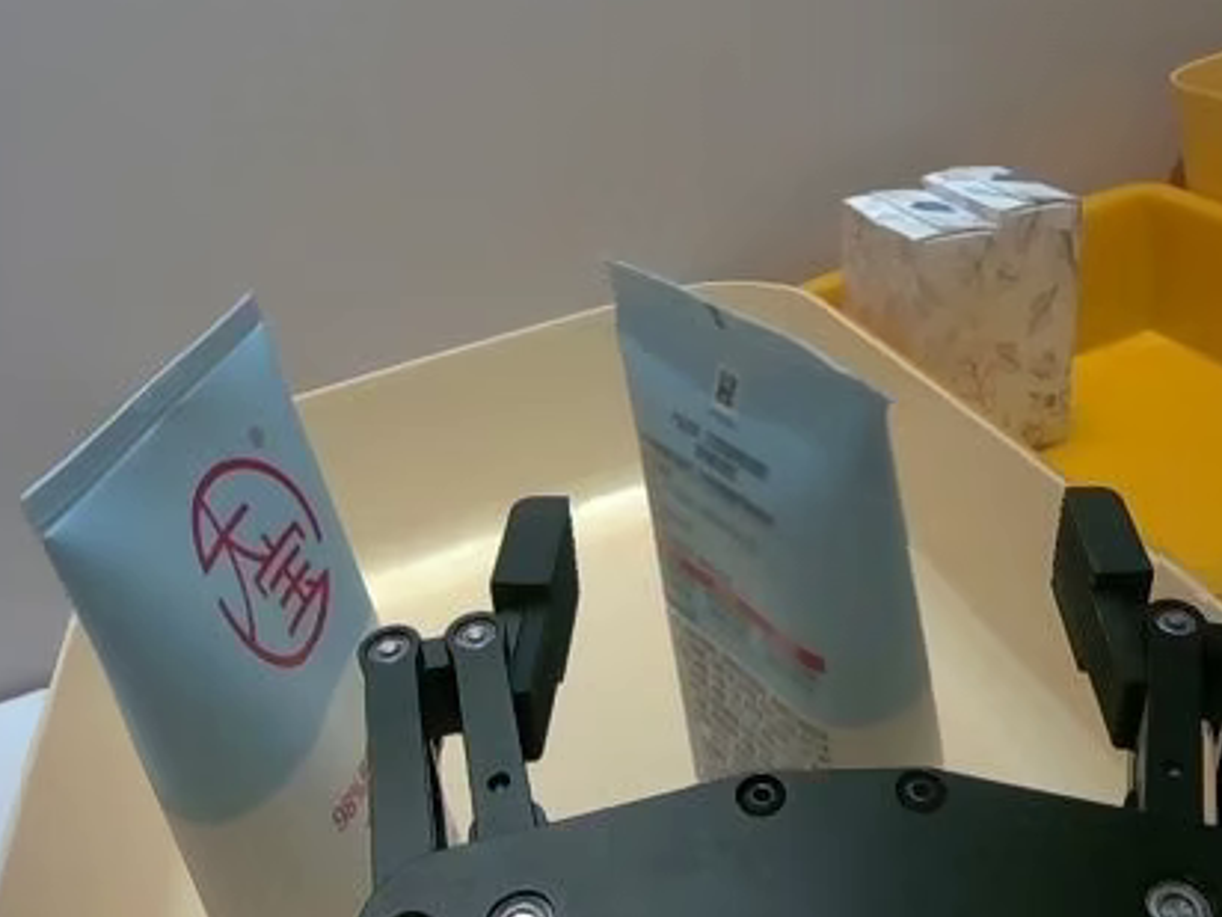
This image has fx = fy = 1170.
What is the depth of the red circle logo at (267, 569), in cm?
20.2
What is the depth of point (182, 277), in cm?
39.7
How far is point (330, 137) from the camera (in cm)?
40.1
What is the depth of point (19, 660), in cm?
41.2
